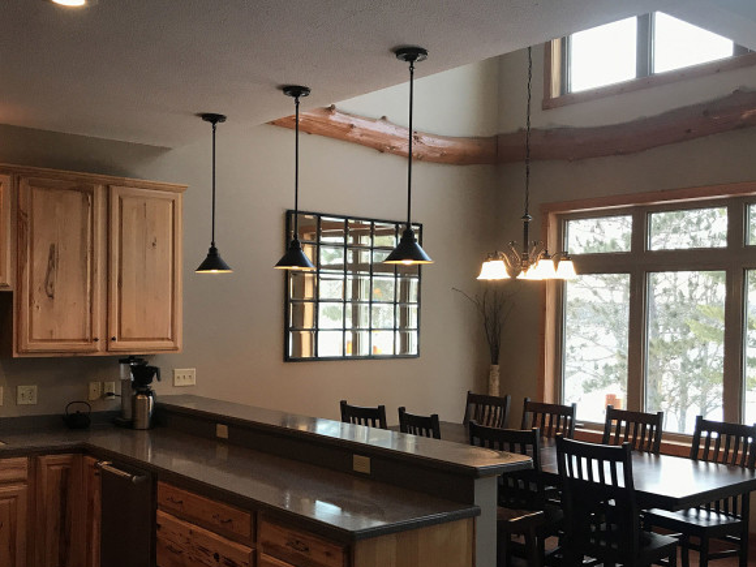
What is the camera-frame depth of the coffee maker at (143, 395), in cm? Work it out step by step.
Opposite edges: (145, 361), (145, 429)
True size across the line of sight ~ 39.1 cm
Size in pixels = 429 - 361 = 68 px
Focal length ~ 820 px
Depth = focal length * true size / size in pixels = 820 * 39.1 / 68 = 471.5 cm
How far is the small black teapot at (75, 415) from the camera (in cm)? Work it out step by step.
Opposite edges: (76, 400), (76, 429)
True size across the line of sight ~ 16.9 cm
Size in pixels = 429 - 400 = 29 px
Depth = focal length * true size / size in pixels = 820 * 16.9 / 29 = 477.9 cm
